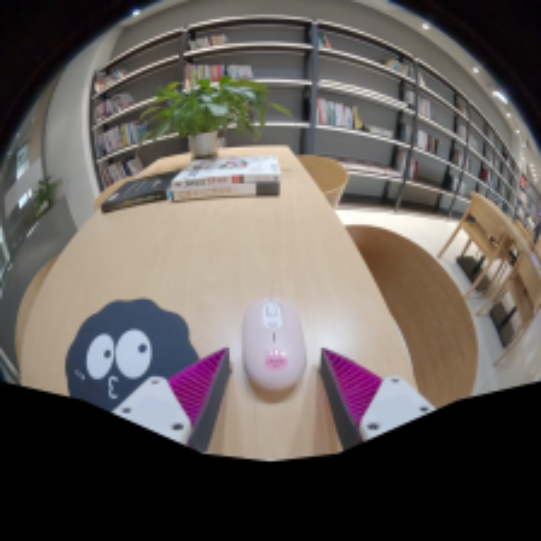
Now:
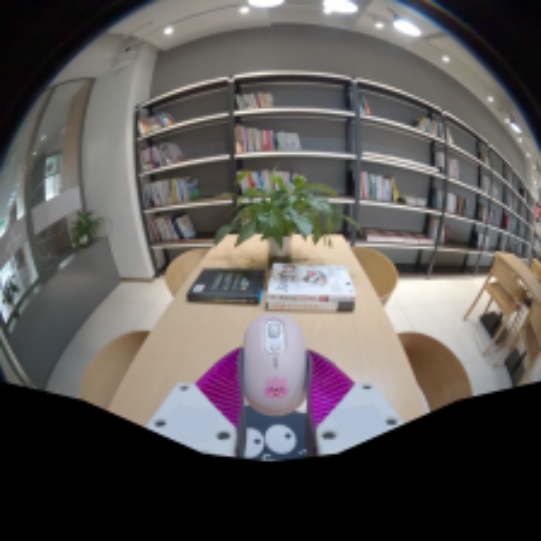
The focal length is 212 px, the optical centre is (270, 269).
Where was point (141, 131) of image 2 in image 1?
[96, 90]
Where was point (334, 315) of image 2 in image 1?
[252, 199]
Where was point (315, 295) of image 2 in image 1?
[226, 176]
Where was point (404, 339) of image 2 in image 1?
[356, 234]
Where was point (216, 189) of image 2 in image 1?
hidden
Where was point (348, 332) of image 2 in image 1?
[268, 214]
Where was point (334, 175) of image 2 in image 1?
[290, 102]
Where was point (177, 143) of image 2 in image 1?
[129, 92]
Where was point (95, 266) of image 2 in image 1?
[55, 228]
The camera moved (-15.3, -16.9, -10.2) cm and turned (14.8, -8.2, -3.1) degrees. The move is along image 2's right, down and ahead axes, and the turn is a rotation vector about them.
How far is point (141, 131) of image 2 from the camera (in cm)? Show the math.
Same point in image 1: (96, 90)
Lens distortion: too large to triangulate
Depth: about 155.7 cm
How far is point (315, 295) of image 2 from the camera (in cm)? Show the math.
Same point in image 1: (226, 176)
Lens distortion: too large to triangulate
Depth: about 59.6 cm
